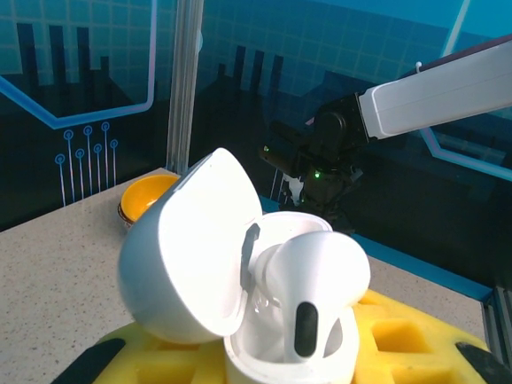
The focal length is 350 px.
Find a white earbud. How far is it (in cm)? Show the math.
Location: (315, 275)
Edges: (281, 307), (369, 274)
Size in the image = sqrt((369 - 281)^2 + (307 - 274)^2) = 94 px
True size: about 1.6 cm
Depth = focal length * true size / size in the image = 350 * 1.6 / 94 = 6.0 cm
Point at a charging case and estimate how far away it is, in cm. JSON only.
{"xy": [190, 253], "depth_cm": 5.8}
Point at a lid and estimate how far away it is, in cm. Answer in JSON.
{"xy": [211, 208], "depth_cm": 7.1}
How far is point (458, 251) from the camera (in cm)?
64.5
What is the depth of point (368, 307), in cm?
7.3
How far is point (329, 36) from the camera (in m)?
0.623
